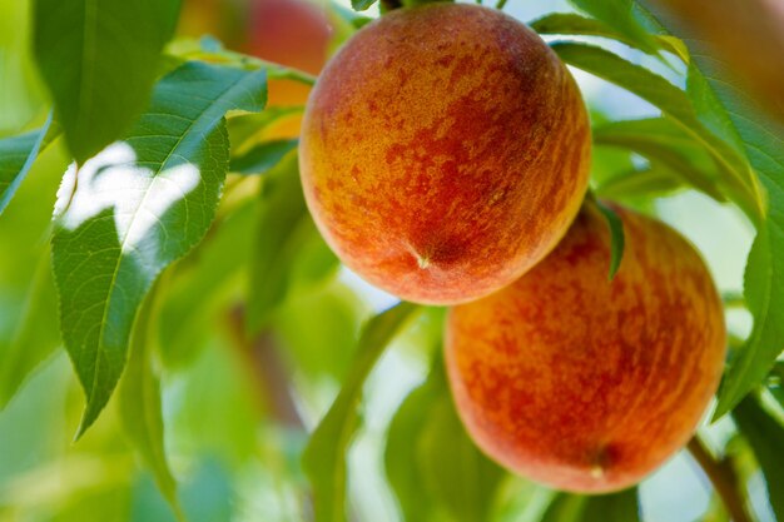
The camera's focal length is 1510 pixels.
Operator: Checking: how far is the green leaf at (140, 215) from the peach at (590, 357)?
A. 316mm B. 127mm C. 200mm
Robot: B
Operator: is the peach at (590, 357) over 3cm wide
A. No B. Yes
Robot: B
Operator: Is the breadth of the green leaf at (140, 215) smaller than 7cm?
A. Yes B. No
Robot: A
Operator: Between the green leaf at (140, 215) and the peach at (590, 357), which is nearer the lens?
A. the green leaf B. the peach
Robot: A
